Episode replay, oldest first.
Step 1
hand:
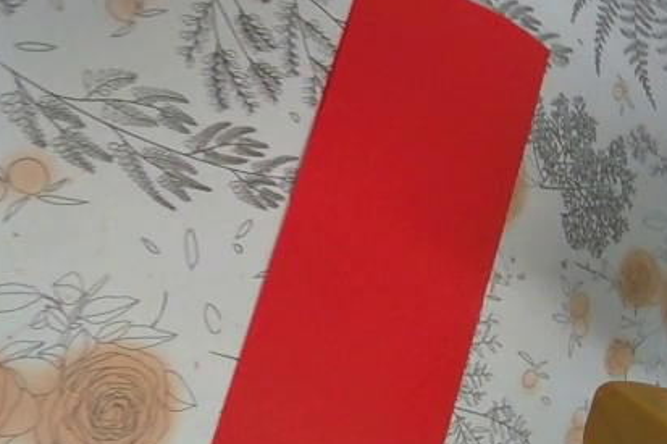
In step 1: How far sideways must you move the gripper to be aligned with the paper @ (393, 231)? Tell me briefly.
About 5cm to the right.
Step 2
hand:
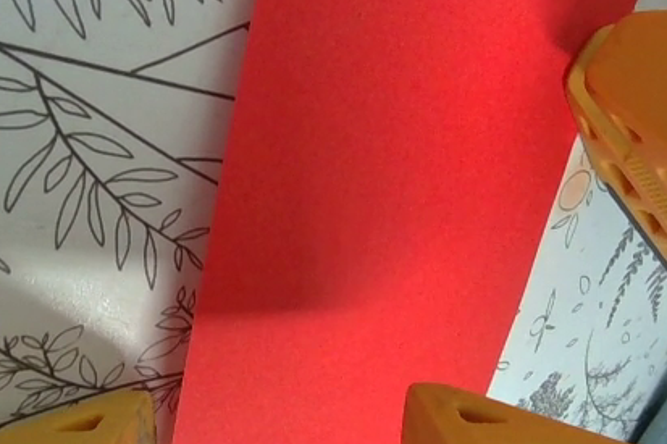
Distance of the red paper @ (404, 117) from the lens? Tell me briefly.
Close to 11cm.
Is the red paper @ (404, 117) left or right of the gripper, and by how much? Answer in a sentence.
That's 2cm to the right.
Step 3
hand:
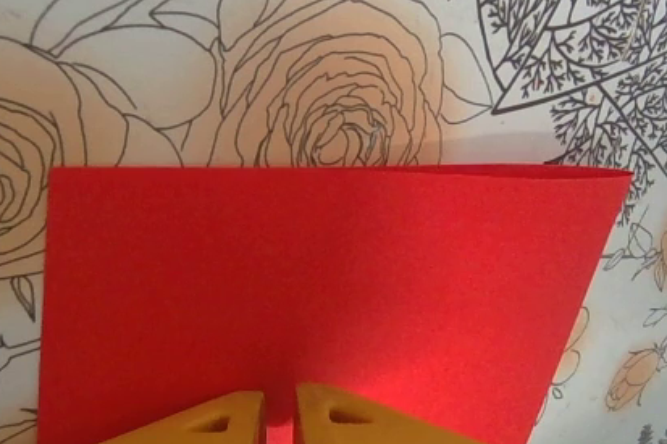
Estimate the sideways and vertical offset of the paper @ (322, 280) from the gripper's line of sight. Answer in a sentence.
Go 1cm to the right and 2cm up.
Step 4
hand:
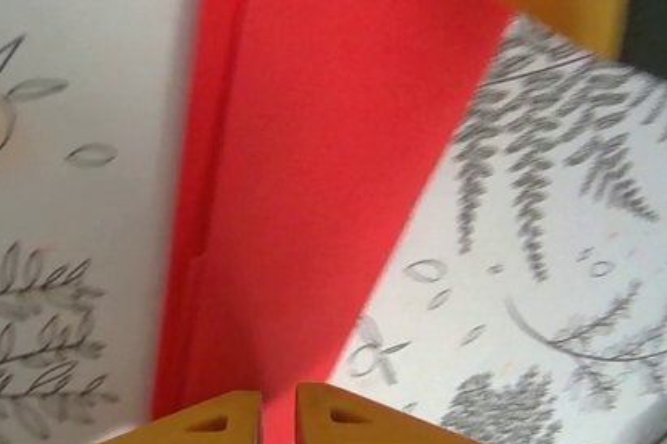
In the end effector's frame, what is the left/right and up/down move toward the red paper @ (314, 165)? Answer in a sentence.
You'd go 1cm to the right and 3cm up.
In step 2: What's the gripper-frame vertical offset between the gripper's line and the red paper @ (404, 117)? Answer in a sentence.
That's 4cm up, gripper frame.
